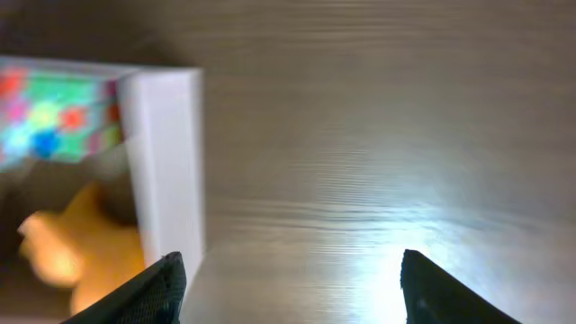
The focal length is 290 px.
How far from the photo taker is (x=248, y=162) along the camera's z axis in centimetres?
27.2

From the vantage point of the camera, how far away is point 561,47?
23.4 centimetres

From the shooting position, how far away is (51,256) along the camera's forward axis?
21.3 centimetres

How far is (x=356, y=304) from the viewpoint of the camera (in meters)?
0.319

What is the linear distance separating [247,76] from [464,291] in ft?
0.726

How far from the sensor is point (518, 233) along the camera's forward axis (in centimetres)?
28.6

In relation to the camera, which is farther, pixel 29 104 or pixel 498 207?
pixel 498 207

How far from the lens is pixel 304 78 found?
248 mm

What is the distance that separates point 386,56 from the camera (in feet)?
0.788

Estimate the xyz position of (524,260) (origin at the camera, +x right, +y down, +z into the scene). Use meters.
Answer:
(0.244, 0.102, 0.296)

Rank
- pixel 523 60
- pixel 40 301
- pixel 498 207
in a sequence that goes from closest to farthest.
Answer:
pixel 523 60 < pixel 498 207 < pixel 40 301

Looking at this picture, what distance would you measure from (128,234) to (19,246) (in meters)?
0.169

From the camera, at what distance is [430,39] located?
23.5 centimetres

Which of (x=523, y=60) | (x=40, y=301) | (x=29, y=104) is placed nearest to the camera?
(x=29, y=104)

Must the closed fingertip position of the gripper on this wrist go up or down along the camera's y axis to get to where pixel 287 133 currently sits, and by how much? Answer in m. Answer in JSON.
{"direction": "up", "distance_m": 0.060}

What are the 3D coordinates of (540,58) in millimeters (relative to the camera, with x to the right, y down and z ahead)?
(209, -84, 237)

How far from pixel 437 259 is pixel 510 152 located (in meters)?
0.124

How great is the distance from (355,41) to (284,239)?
0.642ft

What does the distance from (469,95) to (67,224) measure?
0.341 meters

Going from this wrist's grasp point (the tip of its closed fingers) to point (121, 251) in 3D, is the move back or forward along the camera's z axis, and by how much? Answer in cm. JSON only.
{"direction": "forward", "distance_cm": 12.1}

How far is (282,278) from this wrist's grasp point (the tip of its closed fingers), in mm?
235

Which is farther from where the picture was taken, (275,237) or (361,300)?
(361,300)

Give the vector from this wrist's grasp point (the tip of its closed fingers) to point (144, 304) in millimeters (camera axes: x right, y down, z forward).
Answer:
(-34, 0, -25)

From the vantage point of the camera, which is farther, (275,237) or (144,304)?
(275,237)

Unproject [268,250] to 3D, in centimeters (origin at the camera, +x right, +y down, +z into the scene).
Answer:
(-1.7, 9.2, 30.1)

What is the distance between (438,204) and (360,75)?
5.74 inches

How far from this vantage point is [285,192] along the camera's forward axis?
28.0 cm
